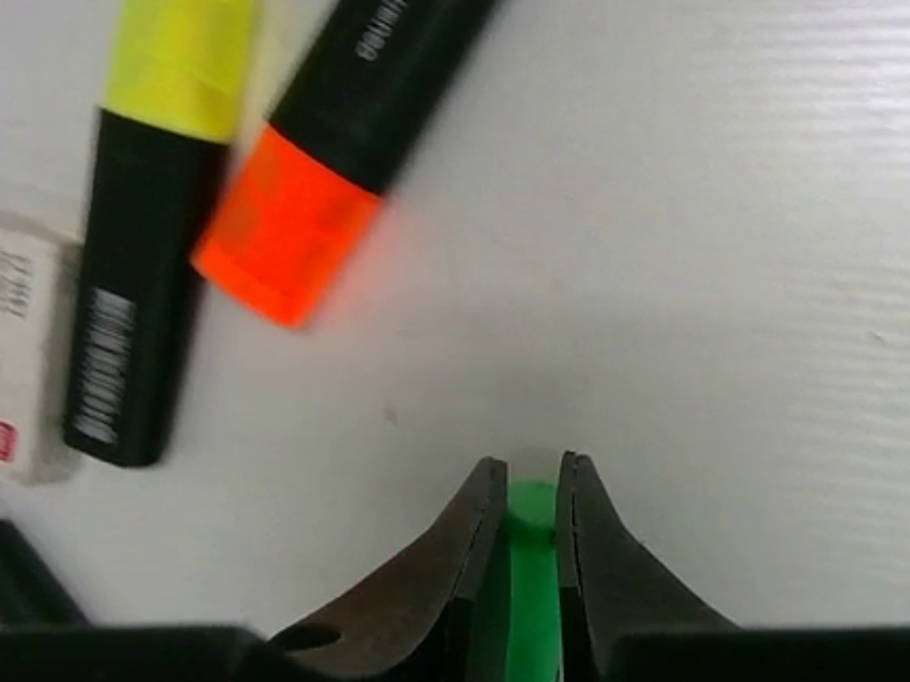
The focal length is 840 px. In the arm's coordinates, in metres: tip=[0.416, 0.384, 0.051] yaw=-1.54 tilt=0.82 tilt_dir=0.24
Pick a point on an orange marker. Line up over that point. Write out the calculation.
Orange marker: at (357, 106)
Where the gripper would land: (565, 456)
Offset right in the picture: about -0.033 m
Offset up in the picture: about 0.067 m
Picture right, in the arm's axes = (cos(yaw), sin(yaw)) = (cos(-1.54), sin(-1.54)) = (0.031, -1.000)
Picture up, in the arm's axes = (-sin(yaw), cos(yaw)) = (1.000, 0.031)
Move = offset right * picture right + offset up * picture up = -0.033 * (0.031, -1.000) + 0.067 * (1.000, 0.031) = (0.066, 0.035) m
New position = tip + move = (0.416, 0.384) + (0.066, 0.035) = (0.482, 0.419) m
Length of the move = sqrt(0.066^2 + 0.035^2) = 0.075 m
Lined up before the move (within 0.02 m)? 0.075 >= 0.02, so no
